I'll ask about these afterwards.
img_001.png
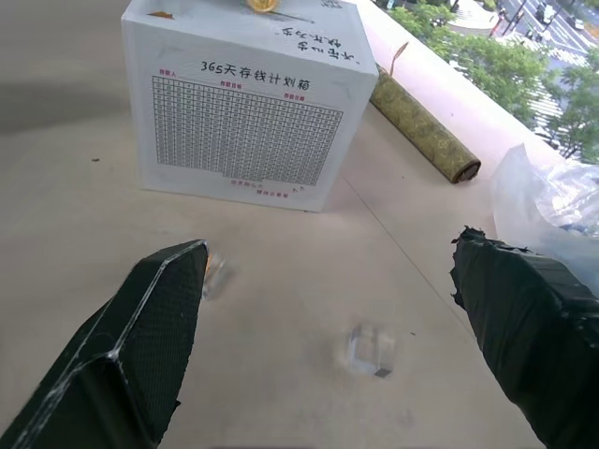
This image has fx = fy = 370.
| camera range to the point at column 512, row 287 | 7.6 centimeters |
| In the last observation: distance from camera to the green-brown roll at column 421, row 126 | 41.4 centimeters |
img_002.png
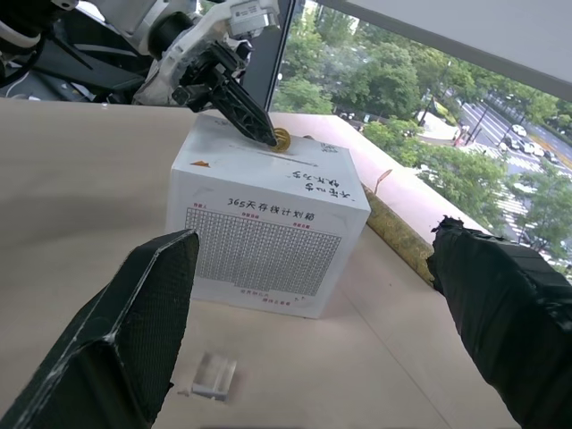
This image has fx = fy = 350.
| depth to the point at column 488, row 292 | 7.6 centimeters |
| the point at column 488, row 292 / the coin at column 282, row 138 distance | 28.8 centimeters |
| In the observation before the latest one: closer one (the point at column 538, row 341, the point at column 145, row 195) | The point at column 538, row 341 |
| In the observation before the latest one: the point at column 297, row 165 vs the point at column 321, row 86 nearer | The point at column 321, row 86 |
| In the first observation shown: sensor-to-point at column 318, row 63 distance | 24.8 centimeters |
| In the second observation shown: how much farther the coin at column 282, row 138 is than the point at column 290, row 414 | 6.1 centimeters |
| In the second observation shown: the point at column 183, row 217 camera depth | 30.4 centimeters |
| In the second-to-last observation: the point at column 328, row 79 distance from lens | 25.5 centimeters |
